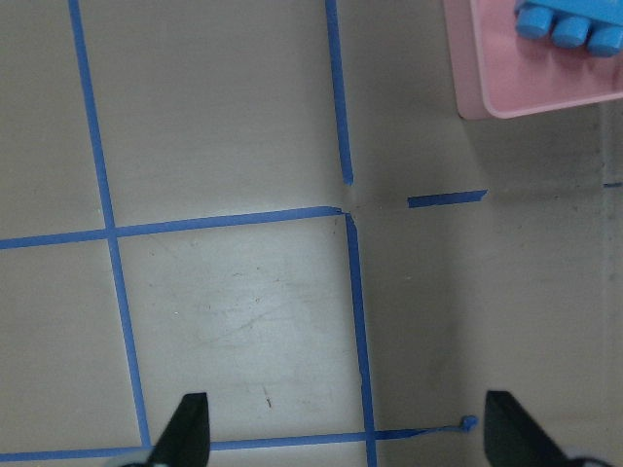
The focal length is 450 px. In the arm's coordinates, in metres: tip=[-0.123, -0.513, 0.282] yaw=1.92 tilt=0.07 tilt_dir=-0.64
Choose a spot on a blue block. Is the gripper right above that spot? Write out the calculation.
Blue block: at (591, 23)
Where the gripper would land: (343, 251)
Error right in the image ≈ 0.179 m
Error up in the image ≈ 0.183 m
Image right, in the arm's axes = (cos(yaw), sin(yaw)) = (cos(1.92), sin(1.92)) = (-0.342, 0.940)
Image up, in the arm's axes = (-sin(yaw), cos(yaw)) = (-0.940, -0.342)
Move = error right · image right + error up · image up = 0.179 · (-0.342, 0.940) + 0.183 · (-0.940, -0.342) = (-0.233, 0.106) m
Goal = tip + move = (-0.123, -0.513) + (-0.233, 0.106) = (-0.356, -0.407) m
Length of the move = √((-0.233)² + 0.106²) = 0.256 m
Lined up (within 0.02 m)? 0.256 ≥ 0.02, so no
